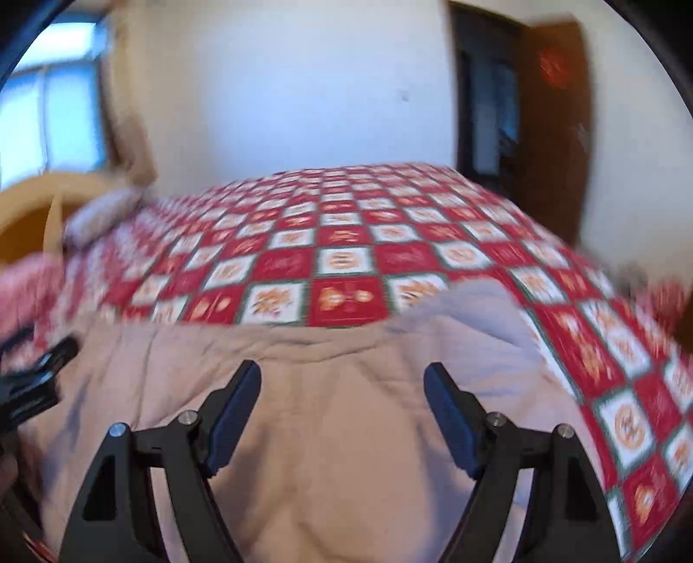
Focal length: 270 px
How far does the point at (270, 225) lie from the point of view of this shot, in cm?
Around 59.2 centimeters

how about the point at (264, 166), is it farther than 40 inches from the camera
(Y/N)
Y

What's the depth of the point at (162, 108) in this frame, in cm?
Around 140.2 centimeters

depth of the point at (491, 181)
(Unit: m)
Around 3.246 meters

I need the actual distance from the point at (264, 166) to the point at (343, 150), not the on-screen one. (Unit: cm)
Around 63.8 centimeters

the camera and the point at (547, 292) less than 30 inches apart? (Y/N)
Y

